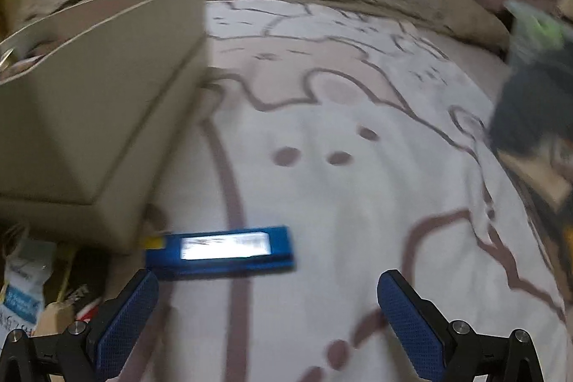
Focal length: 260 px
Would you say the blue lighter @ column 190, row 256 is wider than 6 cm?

no

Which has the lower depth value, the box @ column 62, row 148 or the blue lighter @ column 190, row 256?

the box

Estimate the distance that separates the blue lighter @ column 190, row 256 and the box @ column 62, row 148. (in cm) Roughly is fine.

roughly 8 cm

